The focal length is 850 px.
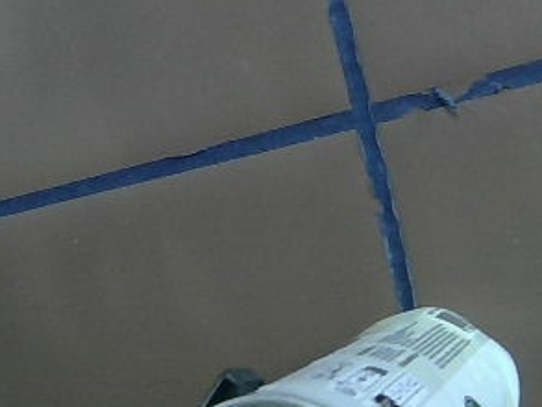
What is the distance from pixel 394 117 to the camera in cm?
42.0

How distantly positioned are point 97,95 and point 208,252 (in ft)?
0.365

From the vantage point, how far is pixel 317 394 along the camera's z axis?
22.8cm

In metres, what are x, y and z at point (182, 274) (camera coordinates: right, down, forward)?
(-0.048, 0.039, 0.463)

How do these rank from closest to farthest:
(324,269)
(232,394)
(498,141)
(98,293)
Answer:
(232,394) → (498,141) → (324,269) → (98,293)

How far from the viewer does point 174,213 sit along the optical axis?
463mm

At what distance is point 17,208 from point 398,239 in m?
0.226

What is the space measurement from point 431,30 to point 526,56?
0.044 m

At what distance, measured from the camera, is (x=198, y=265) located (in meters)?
0.459

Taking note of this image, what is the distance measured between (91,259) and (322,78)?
167mm

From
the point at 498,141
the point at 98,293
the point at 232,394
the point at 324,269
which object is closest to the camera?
the point at 232,394

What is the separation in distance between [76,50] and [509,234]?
0.253 metres

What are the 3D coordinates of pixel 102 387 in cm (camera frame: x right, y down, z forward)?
(-9.5, 10.4, 48.2)

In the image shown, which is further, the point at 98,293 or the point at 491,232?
the point at 98,293

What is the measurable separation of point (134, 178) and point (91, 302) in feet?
0.250

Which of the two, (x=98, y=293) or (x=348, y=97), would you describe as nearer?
(x=348, y=97)

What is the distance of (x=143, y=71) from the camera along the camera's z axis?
1.531 ft

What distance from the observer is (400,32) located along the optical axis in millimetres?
418

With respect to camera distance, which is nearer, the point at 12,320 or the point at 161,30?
the point at 161,30

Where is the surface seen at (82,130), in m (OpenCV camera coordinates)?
(-0.108, -0.042, 0.482)

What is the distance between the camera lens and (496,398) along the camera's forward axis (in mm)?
331

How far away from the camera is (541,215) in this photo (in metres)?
0.399

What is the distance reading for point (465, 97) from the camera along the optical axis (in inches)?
16.07
